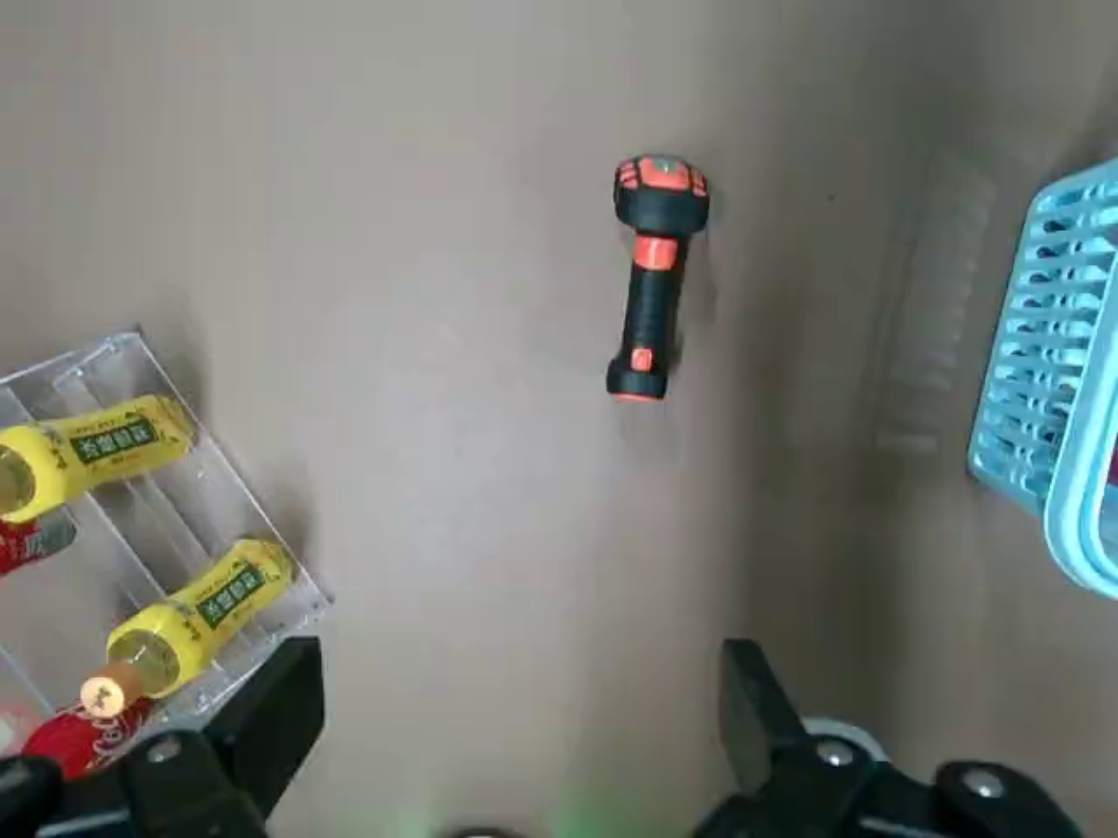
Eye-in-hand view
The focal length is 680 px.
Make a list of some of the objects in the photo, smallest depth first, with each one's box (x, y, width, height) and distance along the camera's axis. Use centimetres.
1. yellow bottle: [0, 395, 194, 129]; 46.7 cm
2. yellow bottle: [80, 538, 215, 180]; 48.0 cm
3. light blue plastic basket: [970, 161, 148, 438]; 49.1 cm
4. black and orange flashlight: [606, 155, 103, 247]; 51.2 cm
5. red can: [0, 508, 77, 68]; 55.9 cm
6. clear plastic tray: [0, 332, 330, 400]; 64.6 cm

